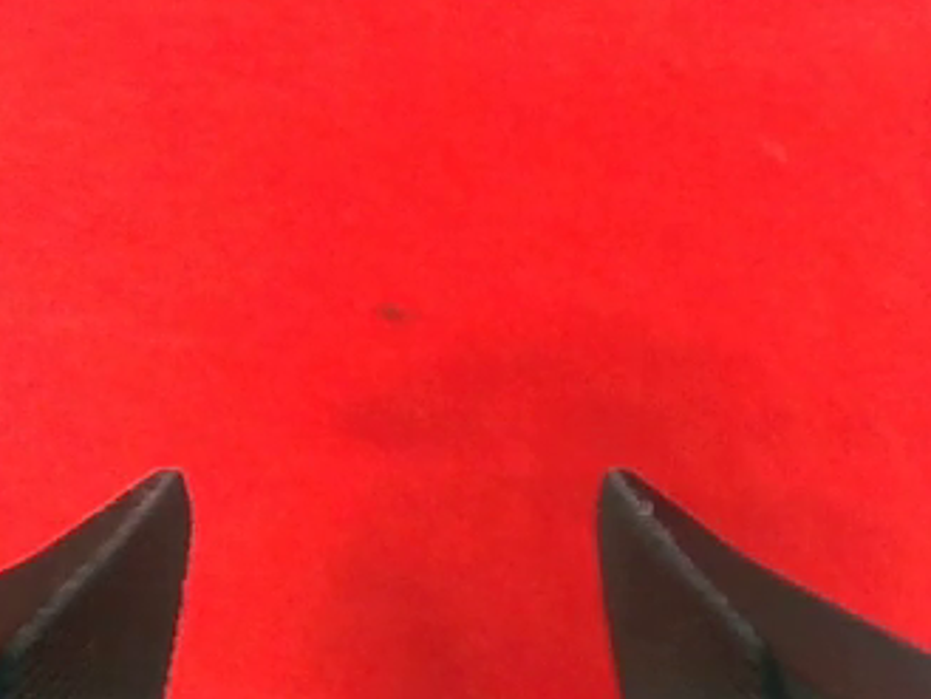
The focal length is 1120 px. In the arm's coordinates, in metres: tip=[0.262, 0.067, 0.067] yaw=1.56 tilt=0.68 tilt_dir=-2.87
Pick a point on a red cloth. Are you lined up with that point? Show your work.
Red cloth: at (394, 100)
Spot straight below the gripper: (461, 394)
Gap right in the image ≈ -0.013 m
Gap up in the image ≈ 0.052 m
Image right, in the arm's axes = (cos(yaw), sin(yaw)) = (cos(1.56), sin(1.56)) = (0.011, 1.000)
Image up, in the arm's axes = (-sin(yaw), cos(yaw)) = (-1.000, 0.011)
Move = gap right × image right + gap up × image up = -0.013 × (0.011, 1.000) + 0.052 × (-1.000, 0.011) = (-0.052, -0.012) m
Target = tip + move = (0.262, 0.067) + (-0.052, -0.012) = (0.210, 0.055) m
Length of the move = √((-0.052)² + (-0.012)²) = 0.053 m
Lined up (within 0.02 m)? 0.053 ≥ 0.02, so no
